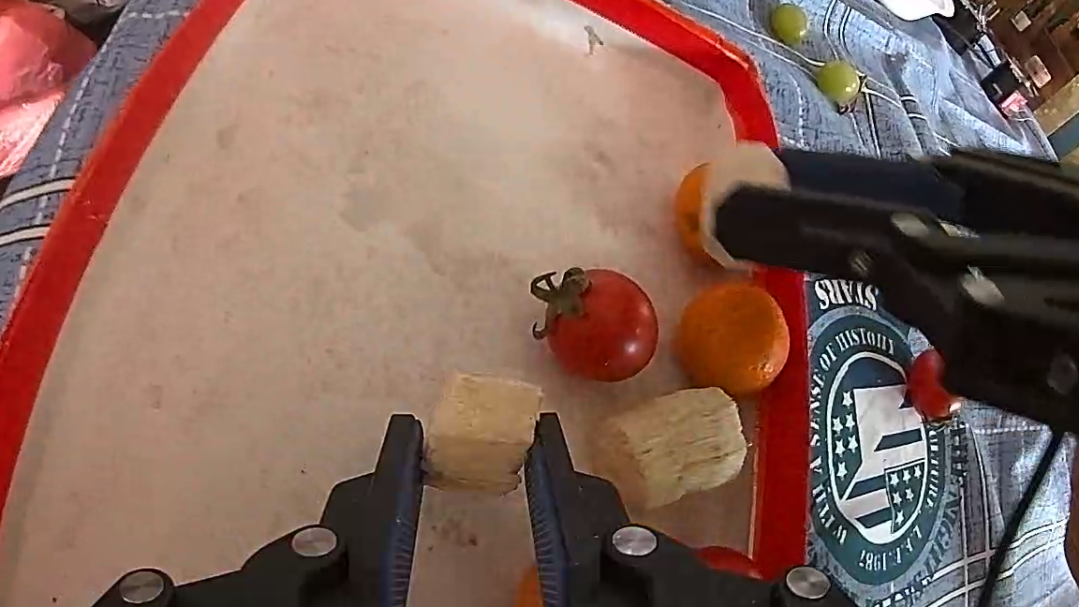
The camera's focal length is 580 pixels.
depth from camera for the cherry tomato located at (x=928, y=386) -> 19.6 cm
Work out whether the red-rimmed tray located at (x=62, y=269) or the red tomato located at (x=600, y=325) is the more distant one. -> the red tomato
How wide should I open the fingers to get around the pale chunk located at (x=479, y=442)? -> 2.0 cm
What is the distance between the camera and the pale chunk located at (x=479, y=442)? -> 10.8 cm
